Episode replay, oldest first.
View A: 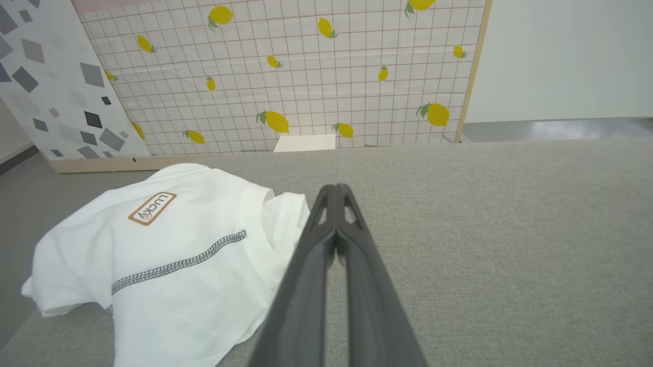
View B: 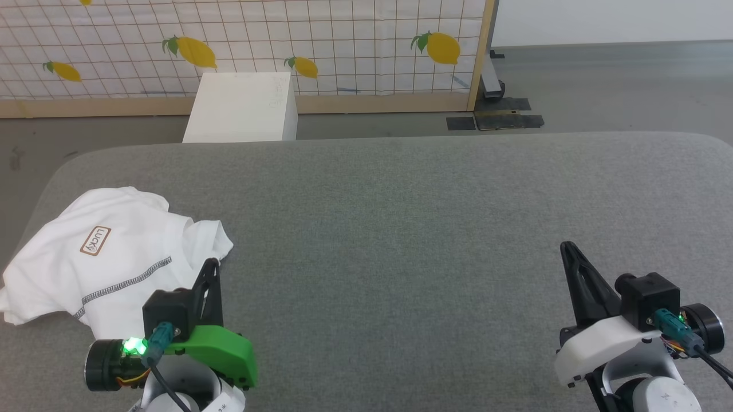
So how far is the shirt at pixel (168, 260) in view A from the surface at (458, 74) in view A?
~89.5 cm.
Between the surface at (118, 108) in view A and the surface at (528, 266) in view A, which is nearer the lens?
The surface at (528, 266) in view A.
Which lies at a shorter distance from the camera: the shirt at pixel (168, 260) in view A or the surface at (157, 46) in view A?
The shirt at pixel (168, 260) in view A.
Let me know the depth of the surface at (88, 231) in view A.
~21.8 cm.
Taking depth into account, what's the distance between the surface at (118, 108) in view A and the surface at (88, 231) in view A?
~93.3 cm.
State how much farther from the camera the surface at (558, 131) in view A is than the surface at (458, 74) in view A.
~27.5 cm.
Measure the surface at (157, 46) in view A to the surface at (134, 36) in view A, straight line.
~7.3 cm.
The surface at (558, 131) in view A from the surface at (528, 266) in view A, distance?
~121.3 cm.
